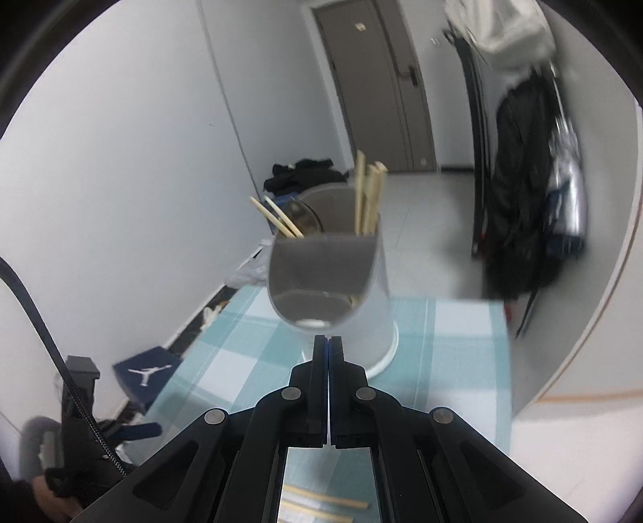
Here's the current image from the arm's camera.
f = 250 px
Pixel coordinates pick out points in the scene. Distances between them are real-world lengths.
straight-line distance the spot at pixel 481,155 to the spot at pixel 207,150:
1.163 m.
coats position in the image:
527,193
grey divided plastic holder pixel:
334,281
